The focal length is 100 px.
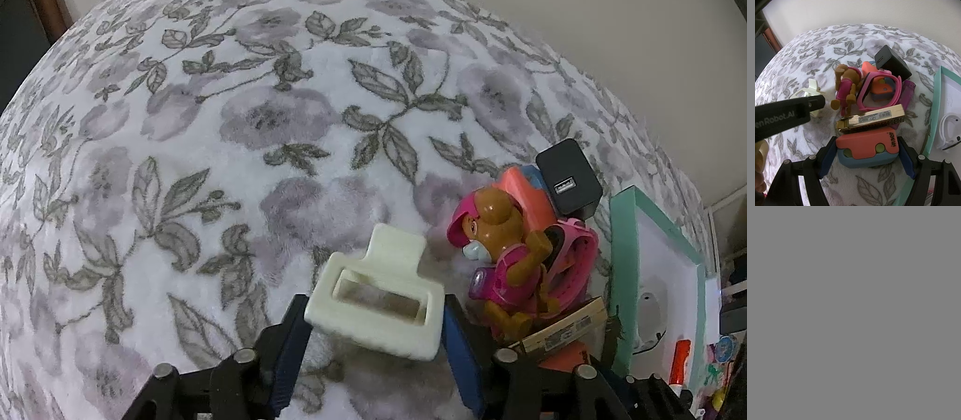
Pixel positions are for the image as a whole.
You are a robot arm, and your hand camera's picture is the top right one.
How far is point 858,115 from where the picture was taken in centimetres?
11.1

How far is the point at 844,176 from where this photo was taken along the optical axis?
10.1cm

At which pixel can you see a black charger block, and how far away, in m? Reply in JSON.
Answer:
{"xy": [892, 63], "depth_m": 0.115}

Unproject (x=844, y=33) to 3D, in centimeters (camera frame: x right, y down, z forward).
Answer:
(-5.2, -24.9, 28.3)

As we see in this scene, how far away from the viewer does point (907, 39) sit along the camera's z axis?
0.705 ft

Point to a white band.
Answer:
(950,131)

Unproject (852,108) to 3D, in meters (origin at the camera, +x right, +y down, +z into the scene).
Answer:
(-0.008, 0.007, 0.140)

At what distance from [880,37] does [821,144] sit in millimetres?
296

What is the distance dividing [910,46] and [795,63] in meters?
0.34

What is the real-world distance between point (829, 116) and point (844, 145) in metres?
0.06

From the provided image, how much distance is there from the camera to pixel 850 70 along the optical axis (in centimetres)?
13.1

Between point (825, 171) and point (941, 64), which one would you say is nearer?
point (825, 171)

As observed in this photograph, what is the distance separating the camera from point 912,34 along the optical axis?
23.2cm

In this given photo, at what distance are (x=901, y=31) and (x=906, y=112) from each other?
300mm

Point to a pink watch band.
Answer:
(880, 93)

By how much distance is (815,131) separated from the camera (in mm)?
137

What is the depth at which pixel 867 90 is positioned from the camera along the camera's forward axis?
12.4 cm

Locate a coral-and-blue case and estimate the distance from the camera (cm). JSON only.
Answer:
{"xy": [867, 150], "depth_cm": 9.4}

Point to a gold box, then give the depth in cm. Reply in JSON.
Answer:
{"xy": [872, 120], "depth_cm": 10.5}

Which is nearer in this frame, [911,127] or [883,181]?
[883,181]

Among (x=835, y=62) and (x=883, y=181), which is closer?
(x=883, y=181)

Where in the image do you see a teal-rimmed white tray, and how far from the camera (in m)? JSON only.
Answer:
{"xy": [937, 95], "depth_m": 0.106}

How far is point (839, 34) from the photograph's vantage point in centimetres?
28.9
